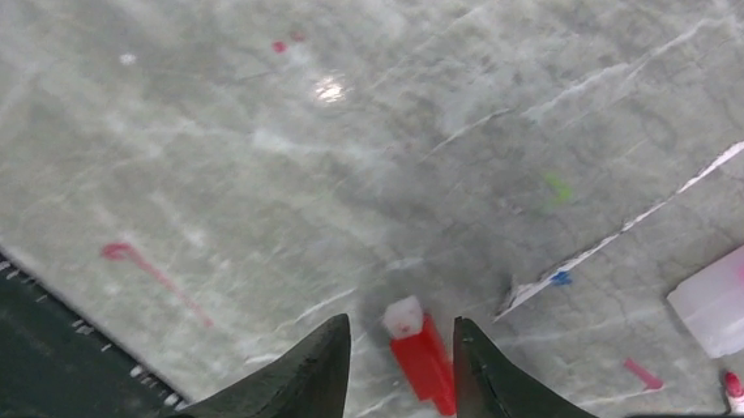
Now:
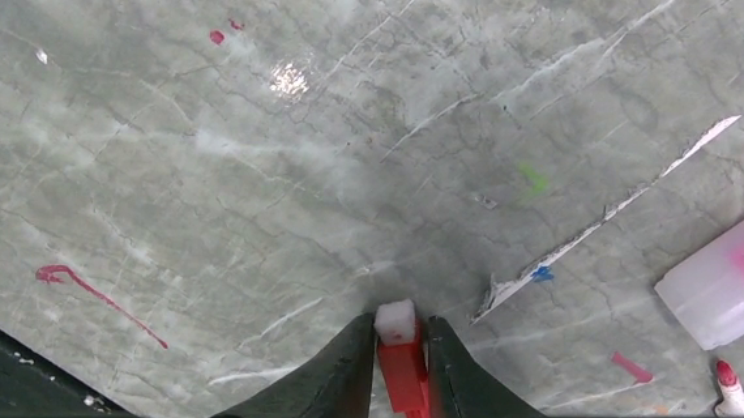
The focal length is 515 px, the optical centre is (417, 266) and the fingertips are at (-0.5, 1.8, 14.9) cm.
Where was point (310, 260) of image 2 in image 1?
[347, 252]
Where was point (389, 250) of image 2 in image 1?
[420, 247]
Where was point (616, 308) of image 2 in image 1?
[630, 315]
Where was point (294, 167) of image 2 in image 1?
[338, 167]
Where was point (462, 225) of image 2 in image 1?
[489, 228]
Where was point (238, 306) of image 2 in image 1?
[278, 291]
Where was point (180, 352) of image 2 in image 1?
[222, 330]
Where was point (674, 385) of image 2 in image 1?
[683, 394]
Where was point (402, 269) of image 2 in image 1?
[430, 266]
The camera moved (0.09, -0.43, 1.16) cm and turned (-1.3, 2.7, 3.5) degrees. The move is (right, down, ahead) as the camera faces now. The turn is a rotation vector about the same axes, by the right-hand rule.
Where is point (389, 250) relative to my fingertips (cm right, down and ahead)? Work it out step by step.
Match in image 1: (420, 247)
Lens distortion: small
With the camera's turn undone = (420, 247) rotated by (1.3, -2.7, -3.5) degrees = (394, 236)
Shift in y = 236 - 250 = -14 px
Pixels from centre = 236 - 266 = -30 px
Depth = (focal length * move down - pixels from centre * move ahead) / shift = (515 * (-0.43) - (-30) * 1.16) / (-14) = (-221.45 - (-34.8)) / (-14) = -186.65 / (-14) = 13.3 cm
Right of the camera = (x - centre x) * depth / focal length = (389 - 417) * 13.3 / 515 = -0.7 cm
Down from the camera = (y - centre y) * depth / focal length = (250 - 266) * 13.3 / 515 = -0.4 cm
Offset = (right, down, depth) - fingertips = (-0.7, -0.4, 13.3) - (-0.5, 1.8, 14.9) = (-0.2, -2.2, -1.6) cm
If I closed now, would that point be between the fingertips? no
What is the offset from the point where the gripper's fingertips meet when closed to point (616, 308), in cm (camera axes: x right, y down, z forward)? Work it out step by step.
Match in image 1: (630, 315)
Lens distortion: small
With the camera's turn undone = (630, 315) rotated by (1.3, -2.7, -3.5) degrees = (604, 290)
Shift in y = 290 - 308 = -18 px
Pixels from centre = 290 - 266 = 24 px
Depth = (focal length * move down - pixels from centre * move ahead) / shift = (515 * (-0.43) - 24 * 1.16) / (-18) = (-221.45 - 27.84) / (-18) = -249.29 / (-18) = 13.8 cm
Right of the camera = (x - centre x) * depth / focal length = (616 - 417) * 13.8 / 515 = 5.3 cm
Down from the camera = (y - centre y) * depth / focal length = (308 - 266) * 13.8 / 515 = 1.1 cm
Offset = (right, down, depth) - fingertips = (5.3, 1.1, 13.8) - (-0.5, 1.8, 14.9) = (5.8, -0.7, -1.1) cm
If I closed now, would that point be between the fingertips? no
